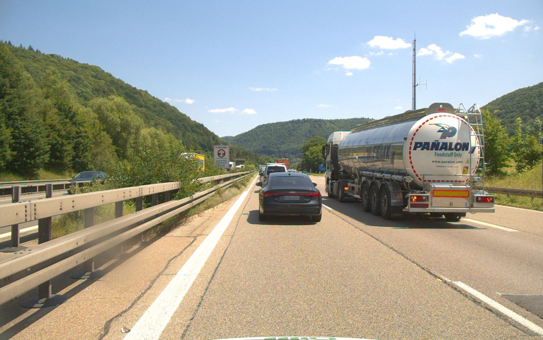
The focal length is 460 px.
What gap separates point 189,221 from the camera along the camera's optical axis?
1253cm

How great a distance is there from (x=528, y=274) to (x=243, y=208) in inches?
480

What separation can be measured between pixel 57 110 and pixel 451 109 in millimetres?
54475

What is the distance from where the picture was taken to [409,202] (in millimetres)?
13658

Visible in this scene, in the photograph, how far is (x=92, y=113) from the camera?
239 ft

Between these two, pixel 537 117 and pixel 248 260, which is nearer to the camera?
pixel 248 260

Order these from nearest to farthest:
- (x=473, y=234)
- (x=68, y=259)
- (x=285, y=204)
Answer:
(x=68, y=259)
(x=473, y=234)
(x=285, y=204)

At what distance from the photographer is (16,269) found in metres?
3.66

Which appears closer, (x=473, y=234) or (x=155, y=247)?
(x=155, y=247)

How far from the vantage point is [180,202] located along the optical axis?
36.6 ft

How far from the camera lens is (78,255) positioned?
5099 millimetres

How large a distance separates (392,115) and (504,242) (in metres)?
8.24

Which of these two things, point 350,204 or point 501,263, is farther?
point 350,204

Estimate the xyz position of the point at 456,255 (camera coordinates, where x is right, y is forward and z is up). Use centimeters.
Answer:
(334, 843, -155)

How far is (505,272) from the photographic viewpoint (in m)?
7.02

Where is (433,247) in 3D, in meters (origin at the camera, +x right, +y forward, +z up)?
(3.22, 9.34, -1.57)

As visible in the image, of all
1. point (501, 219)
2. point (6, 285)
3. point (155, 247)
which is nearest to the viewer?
point (6, 285)

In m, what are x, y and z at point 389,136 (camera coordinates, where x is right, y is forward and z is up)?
(3.78, 15.16, 0.95)

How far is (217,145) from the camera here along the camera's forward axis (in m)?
40.8

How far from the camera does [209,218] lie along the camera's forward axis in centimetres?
1446

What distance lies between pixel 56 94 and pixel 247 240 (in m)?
59.0

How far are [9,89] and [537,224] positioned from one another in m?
43.4

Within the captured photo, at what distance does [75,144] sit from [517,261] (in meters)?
57.9
